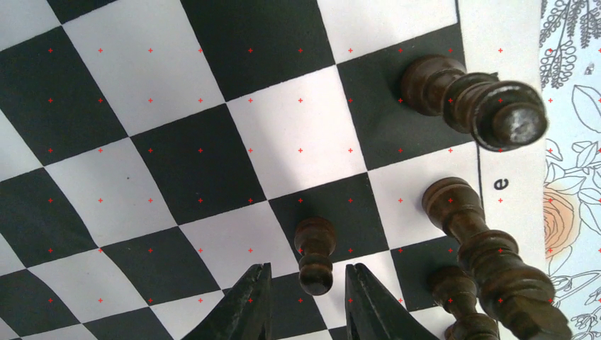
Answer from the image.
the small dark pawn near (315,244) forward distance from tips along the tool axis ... 15 millimetres
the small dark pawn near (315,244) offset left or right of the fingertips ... Right 3 millimetres
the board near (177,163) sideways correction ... Left 46 millimetres
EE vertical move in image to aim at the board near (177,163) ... Up
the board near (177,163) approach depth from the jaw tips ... 27 millimetres
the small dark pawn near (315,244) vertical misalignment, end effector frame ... Up 2 millimetres
